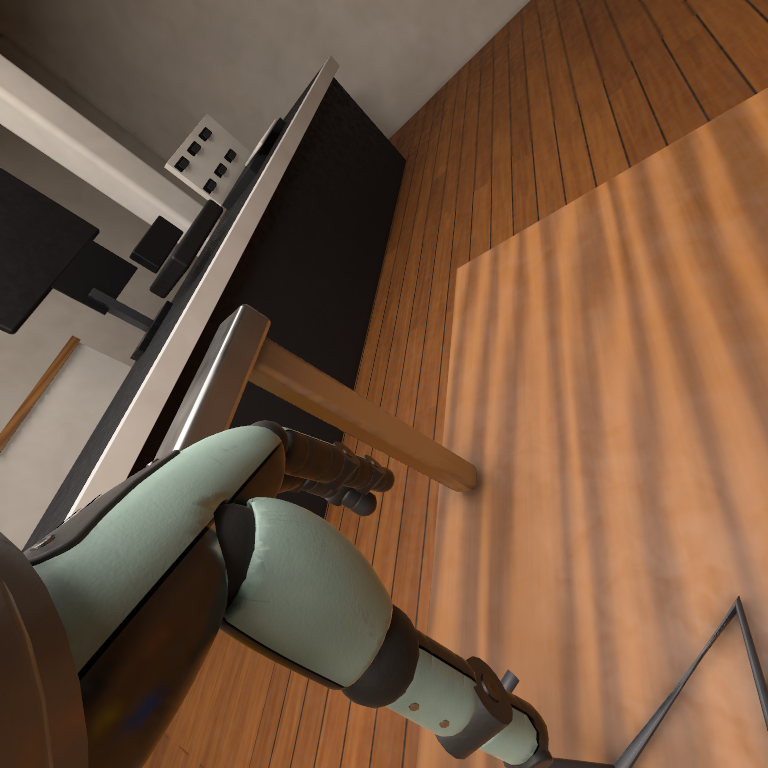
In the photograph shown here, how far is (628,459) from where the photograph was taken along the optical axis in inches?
15.76

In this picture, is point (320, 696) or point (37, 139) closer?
point (320, 696)

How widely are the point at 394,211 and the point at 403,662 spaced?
149.01 inches

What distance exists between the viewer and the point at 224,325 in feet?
1.130

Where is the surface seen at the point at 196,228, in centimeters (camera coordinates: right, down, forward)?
(-108.1, -89.6, 228.2)

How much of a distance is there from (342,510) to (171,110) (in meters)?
5.550

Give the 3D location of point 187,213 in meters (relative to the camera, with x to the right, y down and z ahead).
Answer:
(-1.583, -1.373, 3.190)

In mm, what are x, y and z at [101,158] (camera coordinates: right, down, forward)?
(-2021, -1613, 2833)

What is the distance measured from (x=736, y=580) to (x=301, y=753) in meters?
1.825

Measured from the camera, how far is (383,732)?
1.310 meters

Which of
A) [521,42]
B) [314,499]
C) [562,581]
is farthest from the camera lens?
[521,42]

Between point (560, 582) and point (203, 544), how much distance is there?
0.421 metres

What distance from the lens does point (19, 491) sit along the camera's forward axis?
8.596 ft

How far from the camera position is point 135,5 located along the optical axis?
409.9 cm

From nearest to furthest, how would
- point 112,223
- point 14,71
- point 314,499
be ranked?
point 314,499, point 14,71, point 112,223

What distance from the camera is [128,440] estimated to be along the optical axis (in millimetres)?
1496

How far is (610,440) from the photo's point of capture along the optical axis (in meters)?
0.422

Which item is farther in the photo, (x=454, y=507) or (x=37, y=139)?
(x=37, y=139)

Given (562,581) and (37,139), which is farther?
(37,139)

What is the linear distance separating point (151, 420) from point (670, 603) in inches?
66.97

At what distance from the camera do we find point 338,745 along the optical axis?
1406 mm

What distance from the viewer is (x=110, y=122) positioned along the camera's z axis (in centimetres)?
511.4

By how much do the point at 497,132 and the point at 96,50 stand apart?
4.844m
